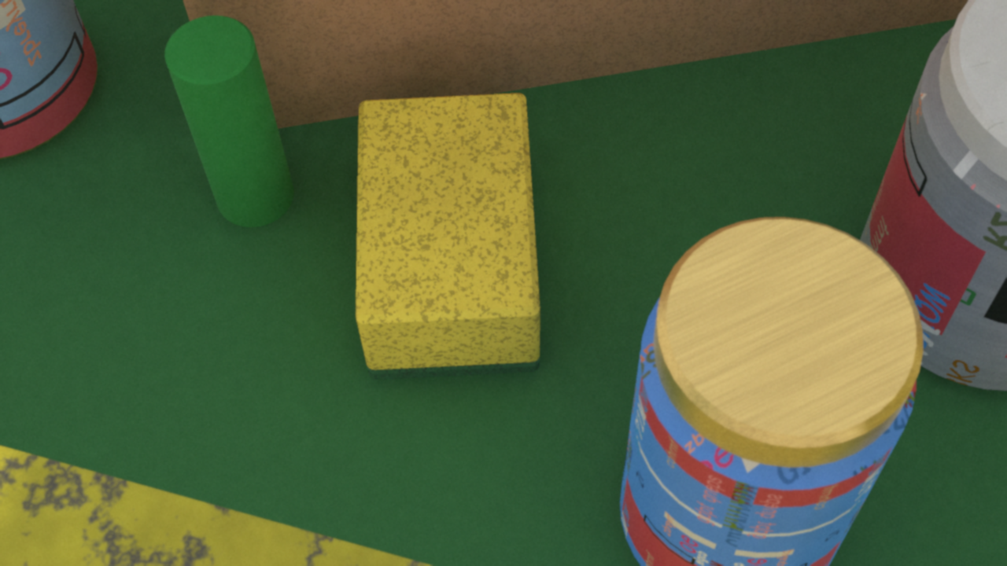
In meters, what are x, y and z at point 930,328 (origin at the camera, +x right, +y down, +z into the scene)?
(0.132, 0.014, 0.420)

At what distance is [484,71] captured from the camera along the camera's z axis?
1.623ft

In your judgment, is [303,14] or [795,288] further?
[303,14]

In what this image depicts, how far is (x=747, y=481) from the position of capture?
31.6 centimetres

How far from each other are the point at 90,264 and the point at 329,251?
8.3cm

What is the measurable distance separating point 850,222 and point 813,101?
0.176ft

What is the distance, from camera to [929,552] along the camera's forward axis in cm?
41.2

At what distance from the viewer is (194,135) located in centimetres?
43.9

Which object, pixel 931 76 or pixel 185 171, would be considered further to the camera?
pixel 185 171

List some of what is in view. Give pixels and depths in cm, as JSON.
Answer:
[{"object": "jar", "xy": [766, 397], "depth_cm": 30.5}]

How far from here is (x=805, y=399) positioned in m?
0.305

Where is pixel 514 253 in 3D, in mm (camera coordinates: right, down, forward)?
(4, -9, 423)

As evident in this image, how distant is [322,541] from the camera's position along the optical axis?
1.400 m

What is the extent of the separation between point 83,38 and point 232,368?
0.464 feet

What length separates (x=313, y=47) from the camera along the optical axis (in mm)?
467

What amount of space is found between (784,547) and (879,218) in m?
0.125

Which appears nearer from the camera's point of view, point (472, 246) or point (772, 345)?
point (772, 345)

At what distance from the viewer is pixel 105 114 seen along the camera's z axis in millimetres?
506
